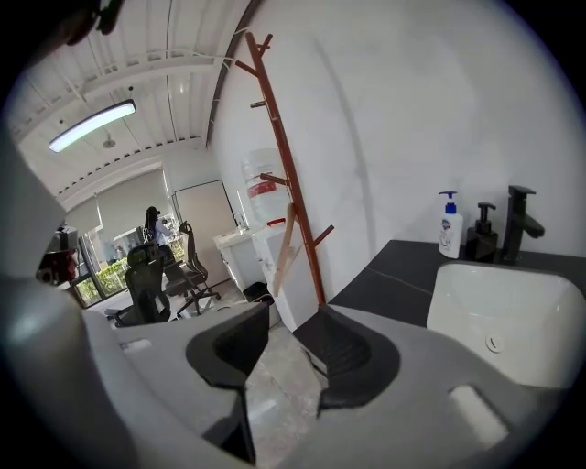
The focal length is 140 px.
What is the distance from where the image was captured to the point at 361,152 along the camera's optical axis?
43.8 centimetres

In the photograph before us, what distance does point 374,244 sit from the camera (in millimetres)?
530

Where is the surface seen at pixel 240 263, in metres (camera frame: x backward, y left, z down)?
(-1.327, 0.531, 0.292)

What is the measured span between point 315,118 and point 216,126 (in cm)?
224.8

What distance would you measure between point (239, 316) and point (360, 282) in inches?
12.23

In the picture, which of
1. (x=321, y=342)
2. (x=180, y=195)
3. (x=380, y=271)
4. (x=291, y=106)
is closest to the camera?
(x=321, y=342)

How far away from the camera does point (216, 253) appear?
7.423ft

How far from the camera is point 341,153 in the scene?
0.504m

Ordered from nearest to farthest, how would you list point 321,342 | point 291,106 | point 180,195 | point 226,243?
point 321,342 → point 291,106 → point 226,243 → point 180,195

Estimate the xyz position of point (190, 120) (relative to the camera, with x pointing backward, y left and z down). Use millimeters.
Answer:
(-1723, 1836, -2044)

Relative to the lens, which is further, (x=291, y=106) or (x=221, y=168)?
(x=221, y=168)

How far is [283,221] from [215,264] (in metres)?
2.066

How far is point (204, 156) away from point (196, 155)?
7.10 inches

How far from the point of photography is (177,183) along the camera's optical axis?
217.6 cm

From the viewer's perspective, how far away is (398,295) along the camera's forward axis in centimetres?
22.6

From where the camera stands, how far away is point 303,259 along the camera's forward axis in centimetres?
81.2

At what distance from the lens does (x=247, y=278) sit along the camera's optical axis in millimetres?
1384

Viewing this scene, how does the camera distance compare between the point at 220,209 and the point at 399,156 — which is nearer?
the point at 399,156

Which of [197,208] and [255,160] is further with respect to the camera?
[197,208]

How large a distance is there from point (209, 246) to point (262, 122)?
212.6 centimetres

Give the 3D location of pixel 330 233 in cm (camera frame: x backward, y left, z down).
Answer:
(-71.1, -19.7, -0.6)

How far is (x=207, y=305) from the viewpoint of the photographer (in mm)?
1544

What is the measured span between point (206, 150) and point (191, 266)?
96.64 inches
